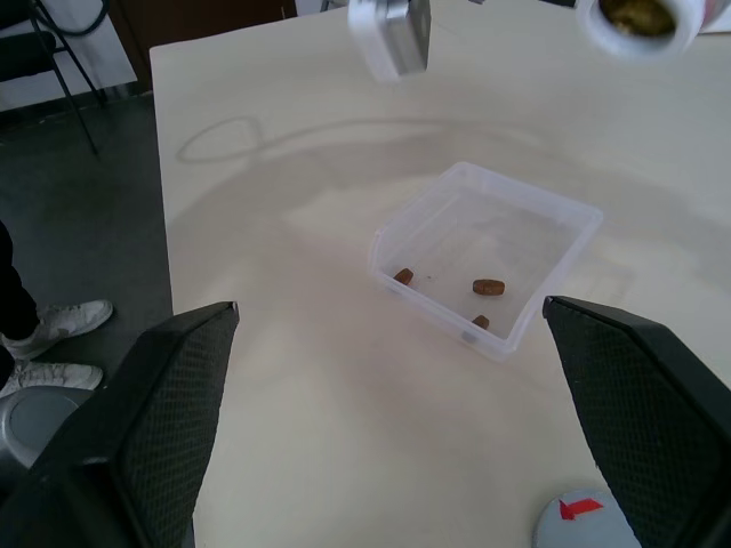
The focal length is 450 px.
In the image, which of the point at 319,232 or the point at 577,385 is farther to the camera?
the point at 319,232

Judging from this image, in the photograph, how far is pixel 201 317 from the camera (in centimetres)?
8.8

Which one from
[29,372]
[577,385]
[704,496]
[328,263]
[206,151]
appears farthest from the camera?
[29,372]

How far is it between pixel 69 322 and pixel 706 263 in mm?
1294

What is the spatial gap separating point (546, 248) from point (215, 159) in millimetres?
305

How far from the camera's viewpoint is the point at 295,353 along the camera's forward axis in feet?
0.888

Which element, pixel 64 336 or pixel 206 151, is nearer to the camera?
pixel 206 151

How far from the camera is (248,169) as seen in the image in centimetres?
41.0

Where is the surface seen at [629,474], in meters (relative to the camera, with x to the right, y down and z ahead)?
(0.044, 0.032, 0.071)

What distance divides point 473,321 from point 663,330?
19.2cm

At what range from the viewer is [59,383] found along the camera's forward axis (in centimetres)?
102.1

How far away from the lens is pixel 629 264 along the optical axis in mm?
288

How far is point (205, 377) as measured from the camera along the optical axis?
0.081 meters

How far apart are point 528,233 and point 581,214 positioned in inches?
1.67

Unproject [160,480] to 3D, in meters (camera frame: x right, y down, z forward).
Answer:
(-0.028, 0.029, 0.062)

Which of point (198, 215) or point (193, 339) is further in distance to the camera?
point (198, 215)

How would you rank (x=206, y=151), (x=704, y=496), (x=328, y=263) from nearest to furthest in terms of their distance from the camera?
(x=704, y=496), (x=328, y=263), (x=206, y=151)

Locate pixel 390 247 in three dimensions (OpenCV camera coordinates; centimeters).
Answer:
(2.3, -1.8, 31.4)

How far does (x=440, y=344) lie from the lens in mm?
260

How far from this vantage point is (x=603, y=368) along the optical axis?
0.079 m

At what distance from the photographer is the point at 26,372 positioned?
101.3 cm

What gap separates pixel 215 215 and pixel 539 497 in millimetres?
301

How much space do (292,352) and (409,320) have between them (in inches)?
2.87
